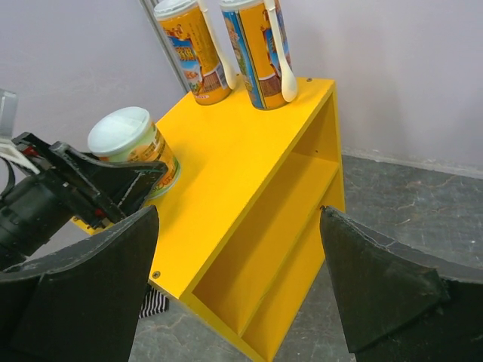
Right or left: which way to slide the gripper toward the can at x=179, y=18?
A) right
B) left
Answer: B
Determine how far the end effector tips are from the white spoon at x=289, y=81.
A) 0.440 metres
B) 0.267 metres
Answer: B
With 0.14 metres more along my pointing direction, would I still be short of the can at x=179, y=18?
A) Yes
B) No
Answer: A
